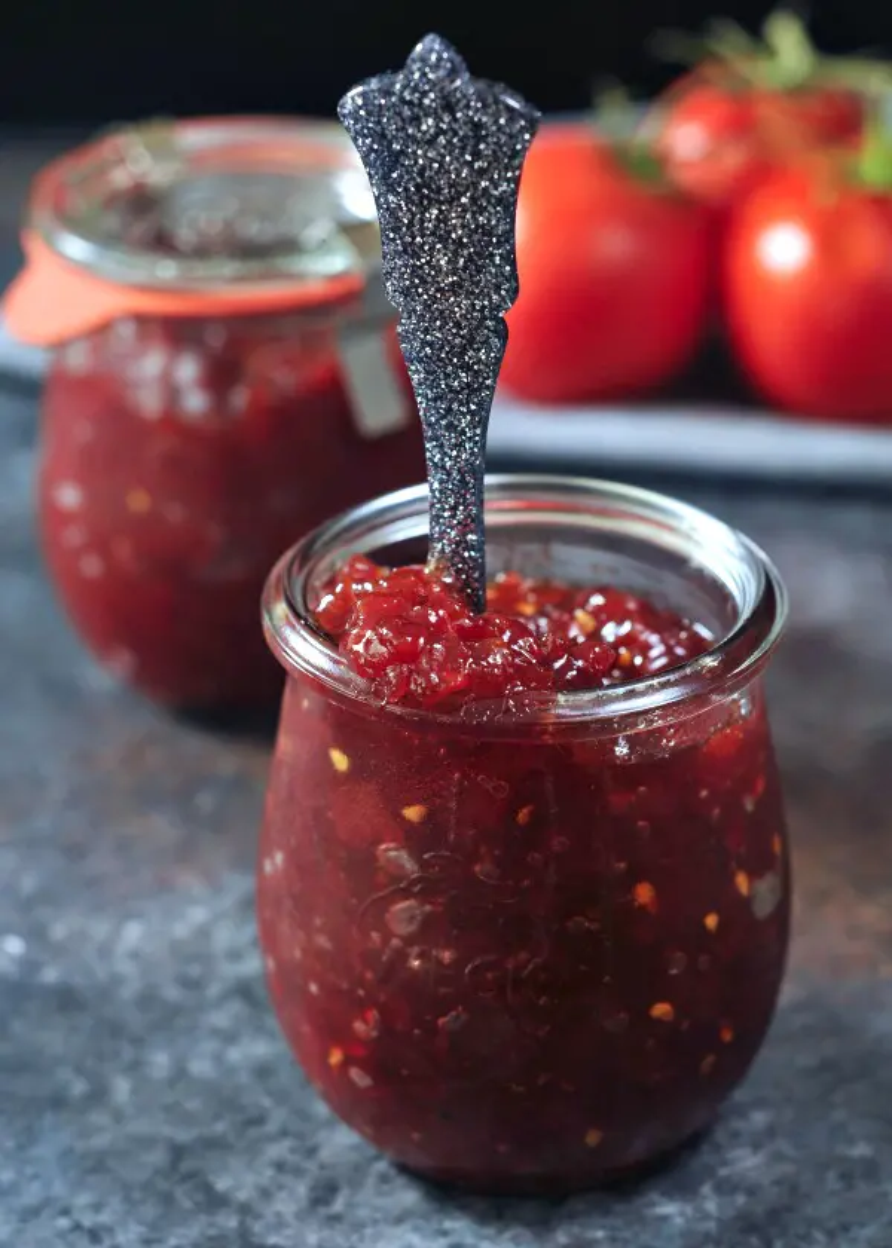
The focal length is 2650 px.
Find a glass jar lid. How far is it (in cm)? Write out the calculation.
Location: (211, 204)
Edge pixels: (33, 207), (372, 201)
Size in the image = √((372 - 33)² + (207 - 201)²) = 339 px
True size ≈ 6.1 cm
Depth = focal length · true size / size in the image = 2650 · 6.1 / 339 = 47.7 cm
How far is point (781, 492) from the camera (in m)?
0.553
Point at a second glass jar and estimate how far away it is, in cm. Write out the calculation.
Location: (208, 392)
Edge pixels: (173, 704), (235, 121)
Size in the image = √((235 - 173)² + (704 - 121)²) = 586 px
True size ≈ 10.0 cm
Depth = focal length · true size / size in the image = 2650 · 10.0 / 586 = 45.2 cm
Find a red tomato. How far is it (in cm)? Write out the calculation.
Location: (602, 275)
Edge pixels: (587, 127), (605, 397)
Size in the image = √((605 - 587)² + (397 - 127)²) = 271 px
True size ≈ 5.9 cm
Depth = focal length · true size / size in the image = 2650 · 5.9 / 271 = 57.7 cm
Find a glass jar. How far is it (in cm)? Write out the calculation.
Location: (532, 858)
Edge pixels: (485, 1184), (580, 483)
Size in the image = √((580 - 485)² + (1184 - 483)²) = 707 px
True size ≈ 9.3 cm
Depth = focal length · true size / size in the image = 2650 · 9.3 / 707 = 34.9 cm
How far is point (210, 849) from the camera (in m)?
0.441
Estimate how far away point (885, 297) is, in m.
0.557
